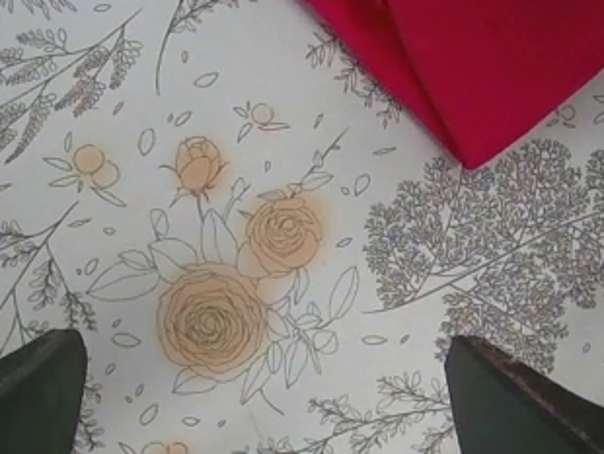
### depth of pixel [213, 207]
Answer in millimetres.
It's 274 mm away.

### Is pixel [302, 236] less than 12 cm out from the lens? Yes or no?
No

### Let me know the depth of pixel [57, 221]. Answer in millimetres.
266 mm from the camera.

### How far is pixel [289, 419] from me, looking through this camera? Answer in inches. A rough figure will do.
11 in from the camera.

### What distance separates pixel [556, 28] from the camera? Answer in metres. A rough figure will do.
It's roughly 0.28 m from the lens.

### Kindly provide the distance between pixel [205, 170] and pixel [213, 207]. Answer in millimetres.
Approximately 14 mm.

